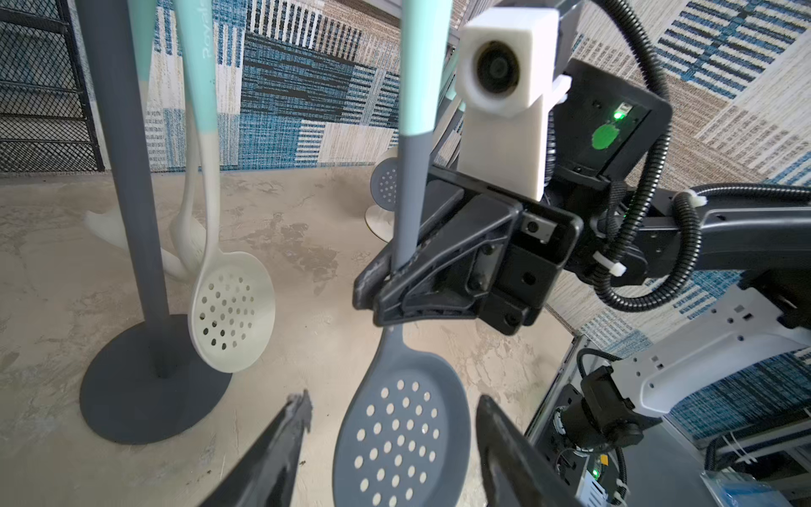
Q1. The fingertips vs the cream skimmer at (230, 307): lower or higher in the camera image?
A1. Lower

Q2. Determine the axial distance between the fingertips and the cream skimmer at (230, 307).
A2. 15.1cm

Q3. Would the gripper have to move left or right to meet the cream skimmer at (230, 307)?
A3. Left

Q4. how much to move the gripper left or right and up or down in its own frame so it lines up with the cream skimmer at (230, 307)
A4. 15.1cm to the left and 8.0cm down

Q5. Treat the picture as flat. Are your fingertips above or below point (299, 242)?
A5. Below

